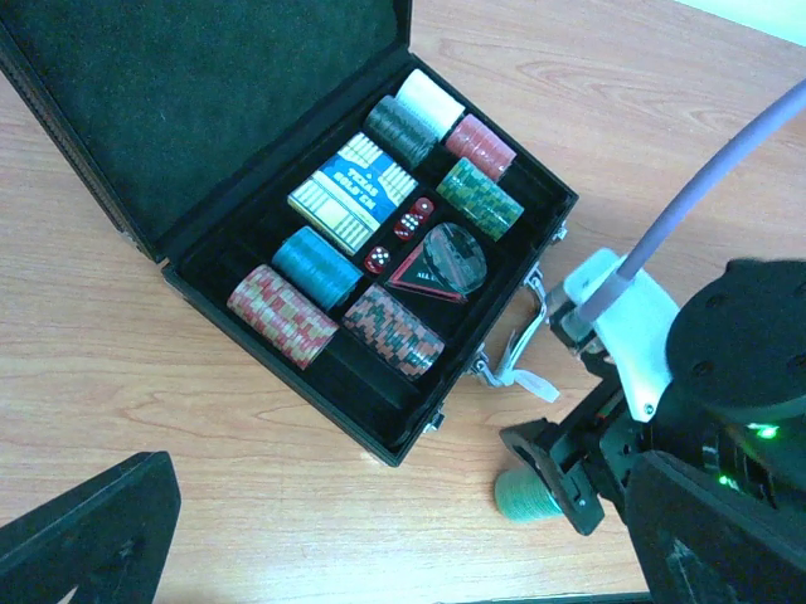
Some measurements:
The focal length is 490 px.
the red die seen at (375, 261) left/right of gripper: left
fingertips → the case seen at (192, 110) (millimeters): 271
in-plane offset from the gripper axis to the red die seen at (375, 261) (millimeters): left 21; down 59
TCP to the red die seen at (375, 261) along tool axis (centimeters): 29.0
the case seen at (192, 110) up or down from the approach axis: up
